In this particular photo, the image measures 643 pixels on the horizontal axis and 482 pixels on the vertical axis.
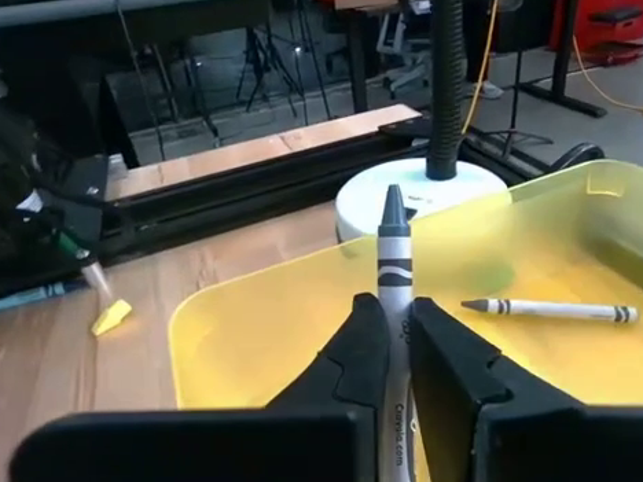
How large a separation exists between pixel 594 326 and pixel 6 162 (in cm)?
36.1

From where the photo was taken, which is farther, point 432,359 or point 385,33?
point 385,33

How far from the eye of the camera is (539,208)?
25.7cm

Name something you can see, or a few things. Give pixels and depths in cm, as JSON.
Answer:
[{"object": "grey crayon", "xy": [393, 287], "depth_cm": 9.9}]

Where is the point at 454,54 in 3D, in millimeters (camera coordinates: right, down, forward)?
(88, -123, 287)

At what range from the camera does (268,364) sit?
0.226 meters

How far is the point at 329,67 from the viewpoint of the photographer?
3.174 m

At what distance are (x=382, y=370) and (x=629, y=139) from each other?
8.965 feet

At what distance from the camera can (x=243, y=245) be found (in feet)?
1.142

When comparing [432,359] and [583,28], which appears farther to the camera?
[583,28]

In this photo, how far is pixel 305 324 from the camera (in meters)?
0.228

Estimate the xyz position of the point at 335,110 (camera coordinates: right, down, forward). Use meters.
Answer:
(0.100, -0.846, 2.898)

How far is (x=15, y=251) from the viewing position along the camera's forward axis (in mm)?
324

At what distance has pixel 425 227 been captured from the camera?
24.5 cm

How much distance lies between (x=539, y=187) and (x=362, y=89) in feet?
7.589

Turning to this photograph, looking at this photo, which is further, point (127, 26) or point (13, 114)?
point (127, 26)

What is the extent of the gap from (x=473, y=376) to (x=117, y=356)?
9.96 inches

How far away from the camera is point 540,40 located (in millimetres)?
3209
